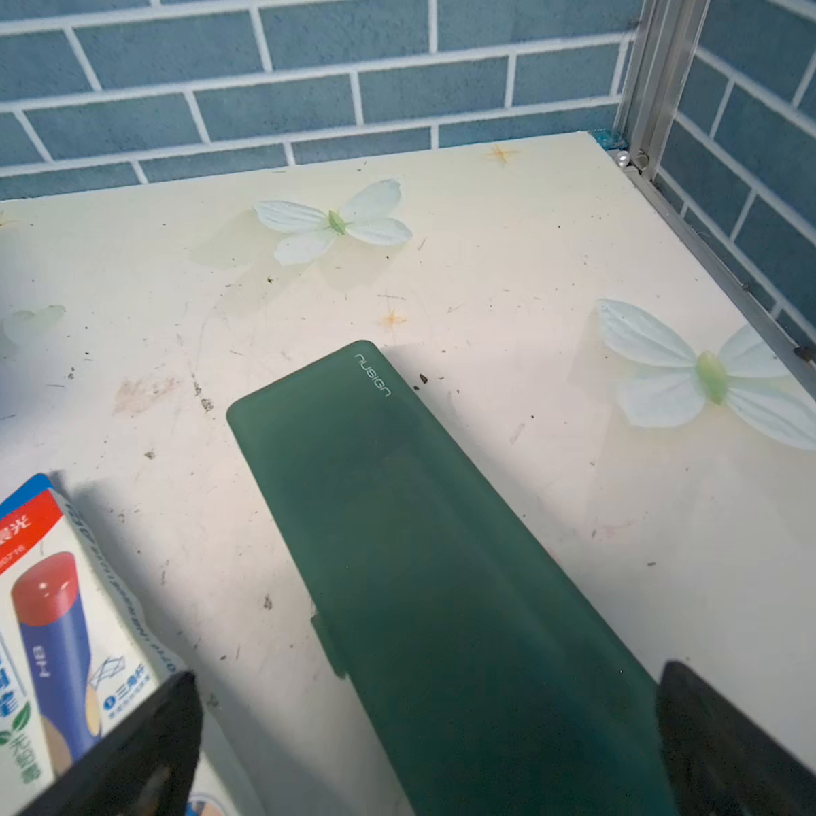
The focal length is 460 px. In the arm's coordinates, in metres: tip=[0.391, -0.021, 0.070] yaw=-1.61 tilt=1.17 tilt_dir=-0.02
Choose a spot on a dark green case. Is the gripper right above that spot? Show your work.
Dark green case: at (507, 695)
Spot straight below the gripper: (424, 720)
Gap right in the image ≈ 0.024 m
Gap up in the image ≈ 0.006 m
Image right, in the arm's axes = (cos(yaw), sin(yaw)) = (cos(-1.61), sin(-1.61)) = (-0.039, -0.999)
Image up, in the arm's axes = (-sin(yaw), cos(yaw)) = (0.999, -0.039)
Move = gap right × image right + gap up × image up = 0.024 × (-0.039, -0.999) + 0.006 × (0.999, -0.039) = (0.005, -0.024) m
Goal = tip + move = (0.391, -0.021) + (0.005, -0.024) = (0.396, -0.045) m
Distance to move = √(0.005² + (-0.024)²) = 0.025 m
Lined up (within 0.02 m)? 0.025 ≥ 0.02, so no
